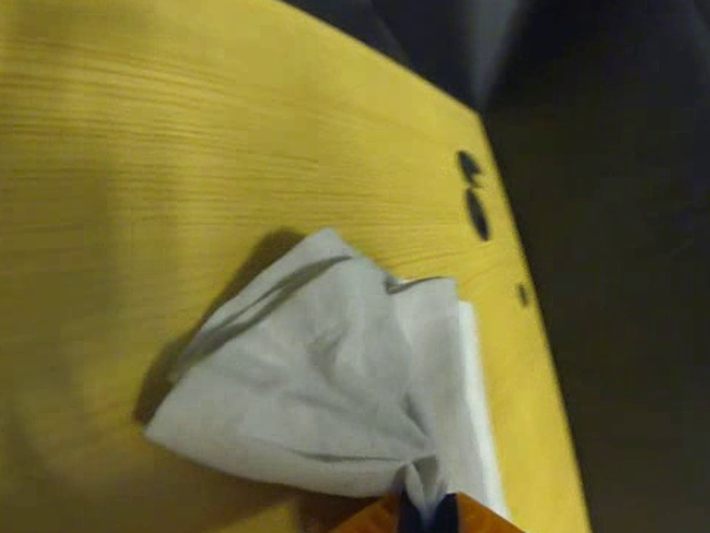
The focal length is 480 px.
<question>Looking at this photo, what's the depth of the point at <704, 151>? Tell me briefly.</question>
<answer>It's 321 millimetres away.</answer>
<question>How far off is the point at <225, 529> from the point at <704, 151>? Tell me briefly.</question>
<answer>Around 455 millimetres.</answer>
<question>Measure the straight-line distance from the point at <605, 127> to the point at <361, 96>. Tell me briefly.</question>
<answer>My estimate is 261 millimetres.</answer>
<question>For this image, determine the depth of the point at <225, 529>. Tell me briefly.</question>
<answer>I'd say 122 millimetres.</answer>
